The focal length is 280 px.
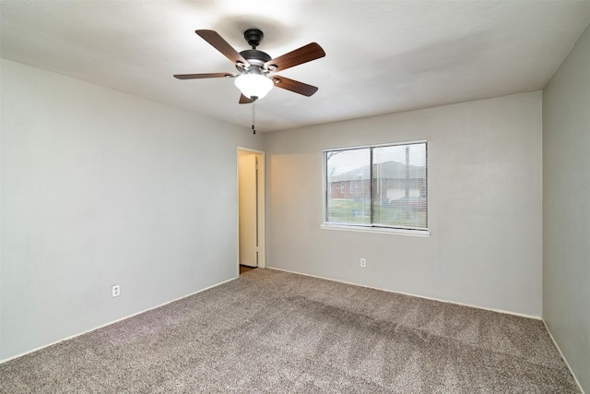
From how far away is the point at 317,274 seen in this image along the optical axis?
4.62 metres

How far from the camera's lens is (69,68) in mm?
2504

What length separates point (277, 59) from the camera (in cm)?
169

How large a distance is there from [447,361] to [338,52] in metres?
2.64

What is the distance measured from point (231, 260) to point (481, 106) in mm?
3961

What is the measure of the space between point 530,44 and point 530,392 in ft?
8.11

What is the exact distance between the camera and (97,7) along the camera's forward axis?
5.44ft

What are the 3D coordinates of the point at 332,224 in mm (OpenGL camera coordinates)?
(598, -443, -4547)

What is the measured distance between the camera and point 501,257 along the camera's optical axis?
3.22 metres

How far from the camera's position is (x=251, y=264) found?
532cm

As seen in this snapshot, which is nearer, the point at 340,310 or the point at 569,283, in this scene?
the point at 569,283

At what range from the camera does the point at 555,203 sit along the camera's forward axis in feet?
8.46

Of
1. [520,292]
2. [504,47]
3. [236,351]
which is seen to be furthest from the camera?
[520,292]

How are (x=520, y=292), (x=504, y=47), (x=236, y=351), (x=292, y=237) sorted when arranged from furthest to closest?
(x=292, y=237) → (x=520, y=292) → (x=236, y=351) → (x=504, y=47)

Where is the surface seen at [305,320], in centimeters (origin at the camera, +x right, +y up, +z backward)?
(12, -134, -308)

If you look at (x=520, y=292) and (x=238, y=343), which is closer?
(x=238, y=343)

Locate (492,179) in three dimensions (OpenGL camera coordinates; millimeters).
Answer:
(2268, 201, -3254)

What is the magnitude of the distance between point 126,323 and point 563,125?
4.52 meters

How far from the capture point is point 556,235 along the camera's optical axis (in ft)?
8.36

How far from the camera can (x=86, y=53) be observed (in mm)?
2215

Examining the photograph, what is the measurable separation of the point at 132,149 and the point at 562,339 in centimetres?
449

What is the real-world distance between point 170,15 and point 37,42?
1.17 metres

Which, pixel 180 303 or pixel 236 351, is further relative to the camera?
pixel 180 303
